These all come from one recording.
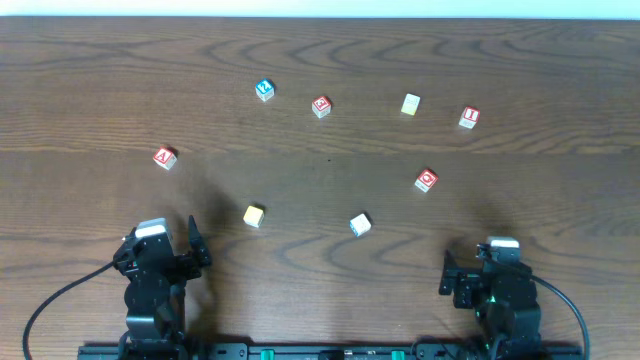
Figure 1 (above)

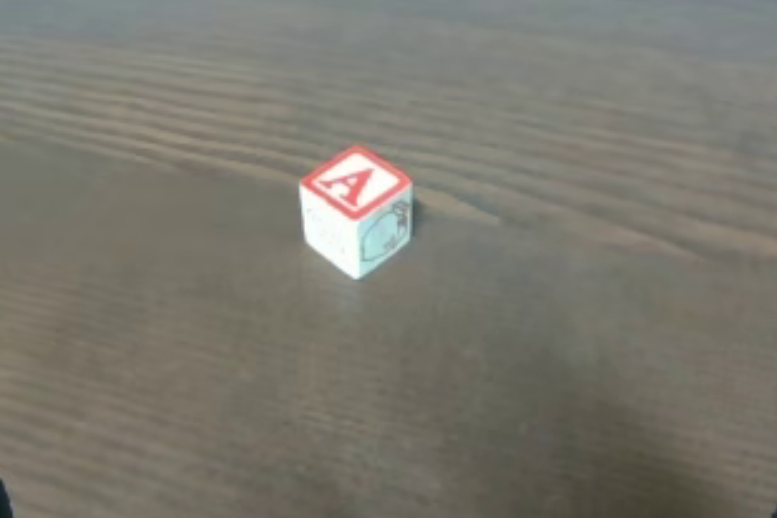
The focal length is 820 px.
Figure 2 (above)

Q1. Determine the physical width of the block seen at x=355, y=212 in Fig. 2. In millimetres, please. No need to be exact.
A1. 46 mm.

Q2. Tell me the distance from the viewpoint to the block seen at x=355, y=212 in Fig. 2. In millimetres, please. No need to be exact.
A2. 281 mm.

